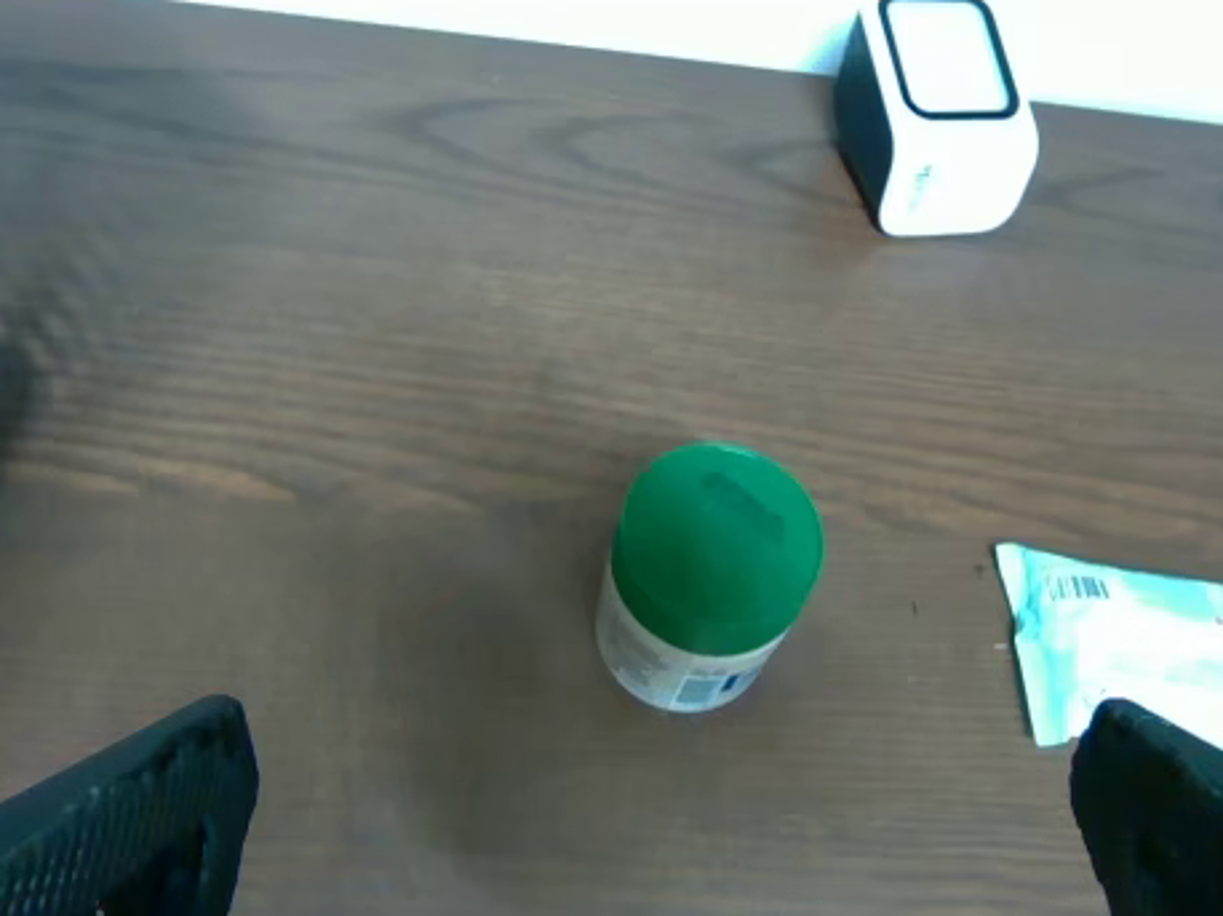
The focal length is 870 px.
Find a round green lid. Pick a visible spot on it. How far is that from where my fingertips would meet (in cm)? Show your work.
Where the fingertips would meet: at (650, 748), depth ≈ 9.5 cm
Round green lid: at (719, 535), depth ≈ 27.0 cm
Forward = object depth − fingertip depth = 27.0 − 9.5 = 17.5 cm
Right of the fingertips ≈ 2.0 cm
Down from the fingertips ≈ -0.5 cm
Straight-line distance = √(forward² + right² + down²) = √(17.5² + 2.0² + (-0.5)²) = 17.6 cm
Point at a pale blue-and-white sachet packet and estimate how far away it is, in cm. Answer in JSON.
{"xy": [1165, 642], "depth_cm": 34.4}
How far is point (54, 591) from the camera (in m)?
0.315
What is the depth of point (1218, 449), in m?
0.440
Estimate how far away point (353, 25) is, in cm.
54.0
